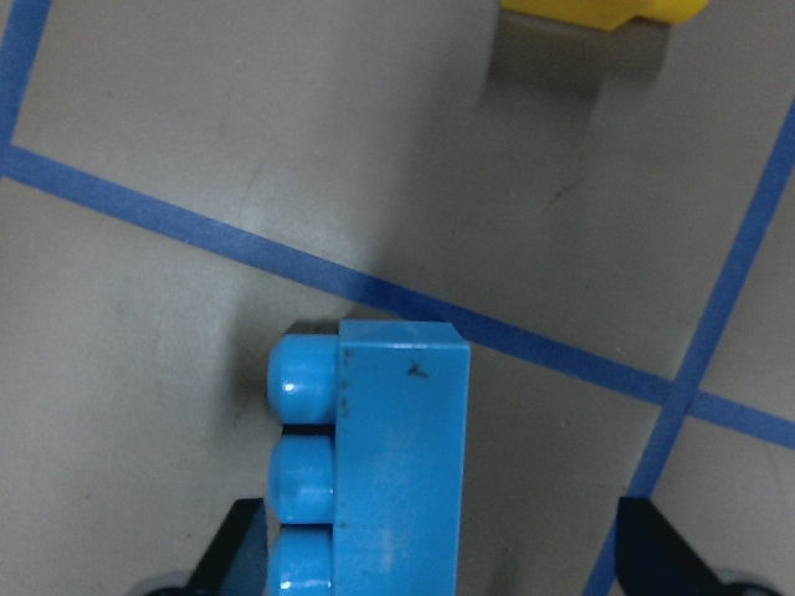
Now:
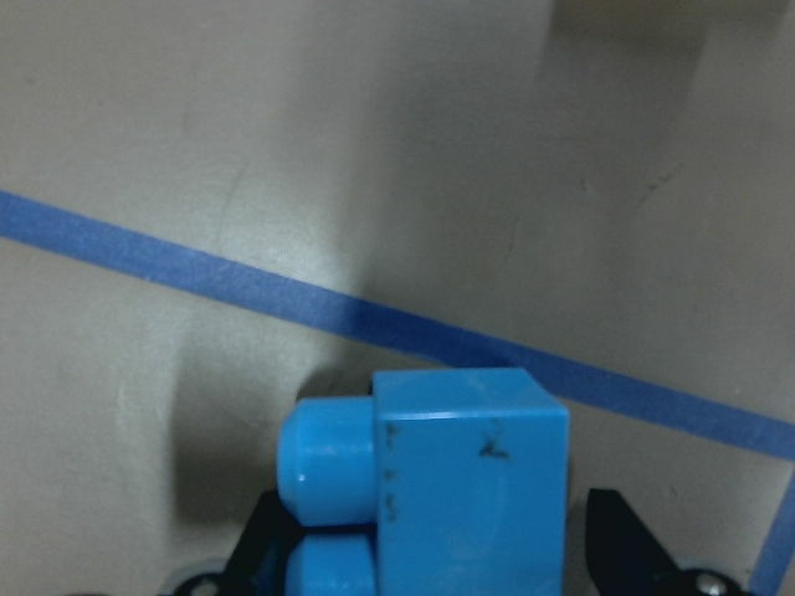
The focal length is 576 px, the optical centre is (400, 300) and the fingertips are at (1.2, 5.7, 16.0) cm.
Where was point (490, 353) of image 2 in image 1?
[433, 310]
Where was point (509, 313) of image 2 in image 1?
[452, 282]
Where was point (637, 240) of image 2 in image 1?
[545, 232]
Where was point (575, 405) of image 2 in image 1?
[496, 353]
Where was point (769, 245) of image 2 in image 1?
[642, 241]
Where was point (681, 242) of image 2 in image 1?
[577, 235]
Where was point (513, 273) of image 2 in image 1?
[455, 252]
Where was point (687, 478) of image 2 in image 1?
[578, 413]
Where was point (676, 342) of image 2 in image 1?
[572, 309]
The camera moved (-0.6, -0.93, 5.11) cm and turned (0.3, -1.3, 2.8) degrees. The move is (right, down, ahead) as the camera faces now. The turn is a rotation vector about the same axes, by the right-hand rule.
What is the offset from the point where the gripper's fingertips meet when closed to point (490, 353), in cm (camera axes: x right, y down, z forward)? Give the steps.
Match in image 1: (433, 310)
Lens distortion: small
Corrected for the turn = (433, 310) rotated by (-0.3, 1.3, -2.8) degrees = (447, 311)
Parallax in x = 447 - 490 = -43 px
Pixels from centre = 447 - 400 = 47 px
Depth = (focal length * move right - pixels from centre * move ahead) / parallax = (576 * (-0.6) - 47 * 5.11) / (-43) = (-345.6 - 240.17) / (-43) = -585.77 / (-43) = 13.6 cm
Right of the camera = (x - centre x) * depth / focal length = (490 - 400) * 13.6 / 576 = 2.1 cm
Down from the camera = (y - centre y) * depth / focal length = (353 - 300) * 13.6 / 576 = 1.3 cm
From the fingertips = (right, down, depth) - fingertips = (2.1, 1.3, 13.6) - (1.2, 5.7, 16.0) = (0.9, -4.4, -2.4) cm
If I closed now, would that point be between the fingertips? no
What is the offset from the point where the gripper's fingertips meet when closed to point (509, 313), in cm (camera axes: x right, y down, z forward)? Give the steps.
Match in image 1: (452, 282)
Lens distortion: small
Corrected for the turn = (452, 282) rotated by (-0.3, 1.3, -2.8) degrees = (464, 282)
Parallax in x = 464 - 509 = -45 px
Pixels from centre = 464 - 400 = 64 px
Depth = (focal length * move right - pixels from centre * move ahead) / parallax = (576 * (-0.6) - 64 * 5.11) / (-45) = (-345.6 - 327.04) / (-45) = -672.64 / (-45) = 14.9 cm
Right of the camera = (x - centre x) * depth / focal length = (509 - 400) * 14.9 / 576 = 2.8 cm
Down from the camera = (y - centre y) * depth / focal length = (313 - 300) * 14.9 / 576 = 0.3 cm
From the fingertips = (right, down, depth) - fingertips = (2.8, 0.3, 14.9) - (1.2, 5.7, 16.0) = (1.6, -5.4, -1.1) cm
If I closed now, would that point be between the fingertips? no
